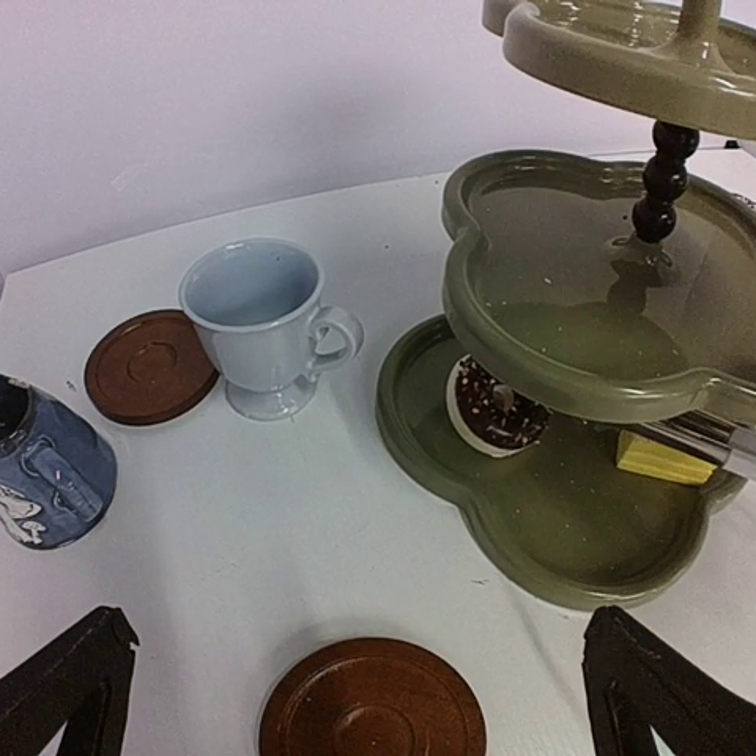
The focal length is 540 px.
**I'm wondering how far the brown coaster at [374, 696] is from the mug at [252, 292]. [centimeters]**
25.5 cm

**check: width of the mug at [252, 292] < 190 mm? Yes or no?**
Yes

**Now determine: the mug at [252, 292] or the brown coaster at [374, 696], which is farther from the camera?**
The mug

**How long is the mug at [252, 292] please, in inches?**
4.6 in

